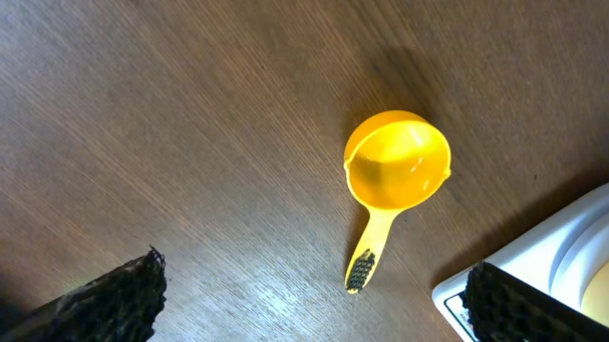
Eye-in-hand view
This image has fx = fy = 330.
To push the small yellow scoop at <397, 150> away from the gripper, which side of it should your hand go on, left or right, as seen from the camera? -> left
Moving the white scale at <558, 255> away from the photo's centre by pulling: which side is the puller on, left or right? -> right
